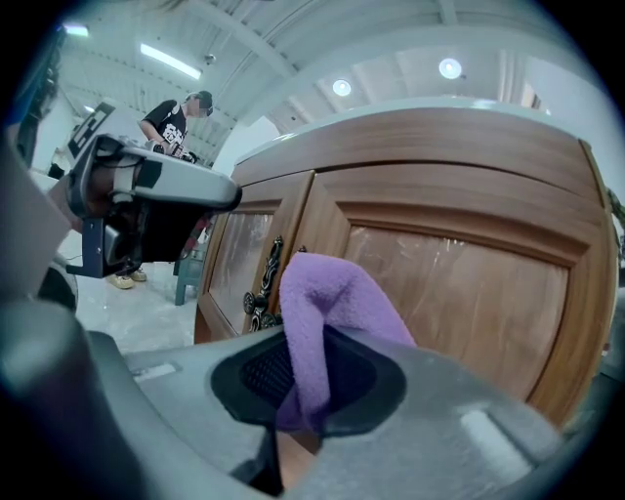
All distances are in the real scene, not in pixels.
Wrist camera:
d(the spot at pixel x=359, y=323, the spot at pixel x=262, y=267): 0.121 meters
pixel of the cloth: x=327, y=304
handle (x, y): x=266, y=288
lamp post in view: false
